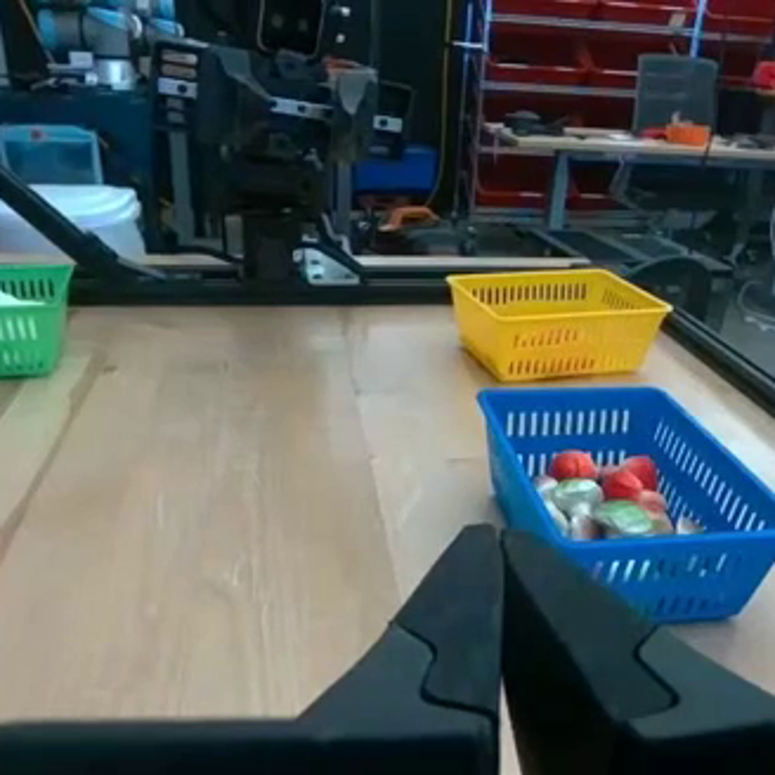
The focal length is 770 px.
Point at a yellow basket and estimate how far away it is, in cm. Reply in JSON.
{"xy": [565, 322], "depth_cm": 57.0}
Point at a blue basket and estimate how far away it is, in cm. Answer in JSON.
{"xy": [686, 577], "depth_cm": 32.5}
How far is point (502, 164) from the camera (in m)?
4.320
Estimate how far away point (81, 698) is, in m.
0.292
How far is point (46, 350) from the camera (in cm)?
54.8
